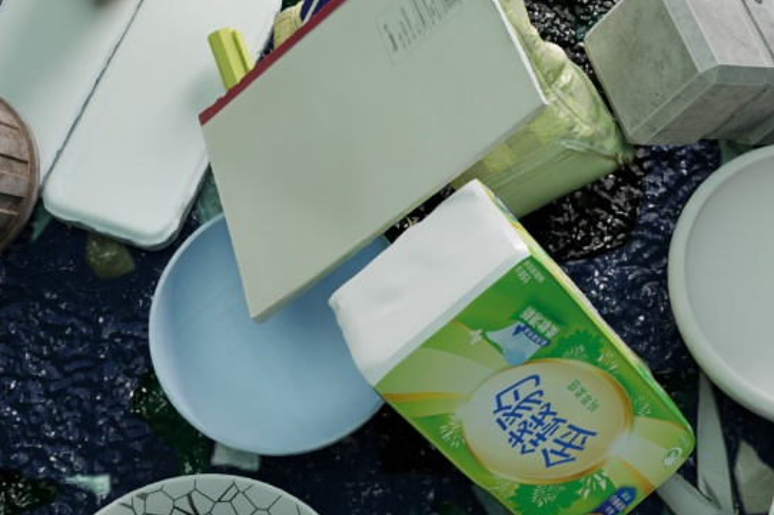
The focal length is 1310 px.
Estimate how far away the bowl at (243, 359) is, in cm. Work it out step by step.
Endpoints: (225, 216), (225, 445)
True size ≈ 13.4 cm
Size in pixels = 445 - 216 = 229 px
Depth = focal length × true size / size in pixels = 1310 × 13.4 / 229 = 76.7 cm
